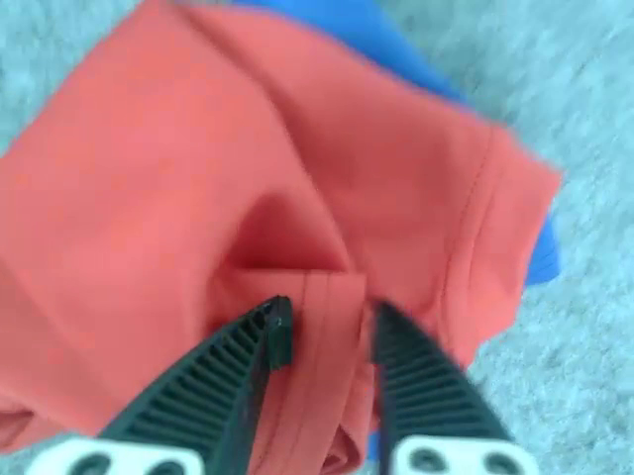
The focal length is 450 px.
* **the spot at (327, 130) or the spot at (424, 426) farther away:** The spot at (327, 130)
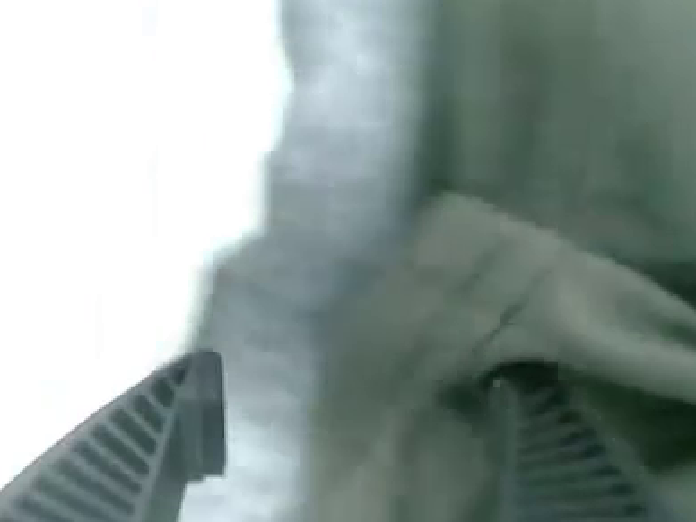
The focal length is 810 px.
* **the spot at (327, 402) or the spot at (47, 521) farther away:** The spot at (327, 402)
